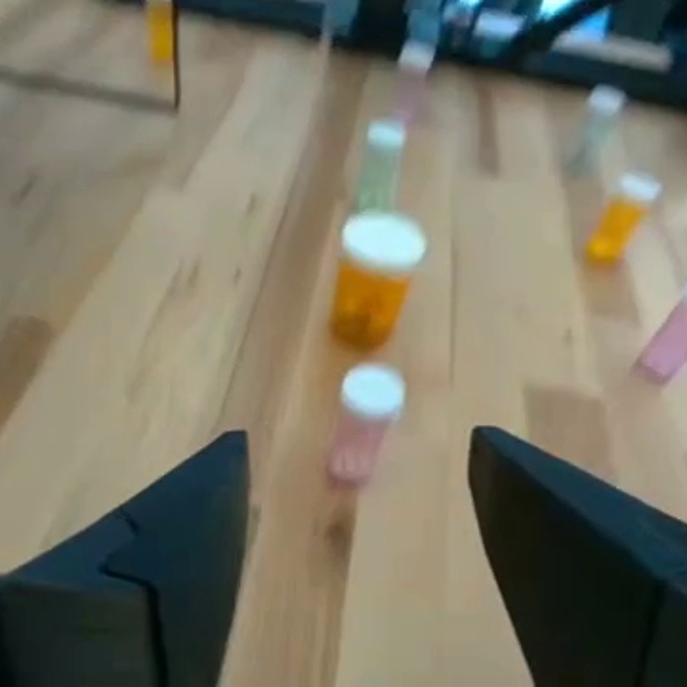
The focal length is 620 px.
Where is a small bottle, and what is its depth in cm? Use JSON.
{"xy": [374, 388], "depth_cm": 26.5}
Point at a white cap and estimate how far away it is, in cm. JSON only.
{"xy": [382, 235], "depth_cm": 33.1}
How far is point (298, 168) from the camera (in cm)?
49.2
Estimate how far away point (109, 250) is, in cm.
39.7
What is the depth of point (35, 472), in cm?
28.5
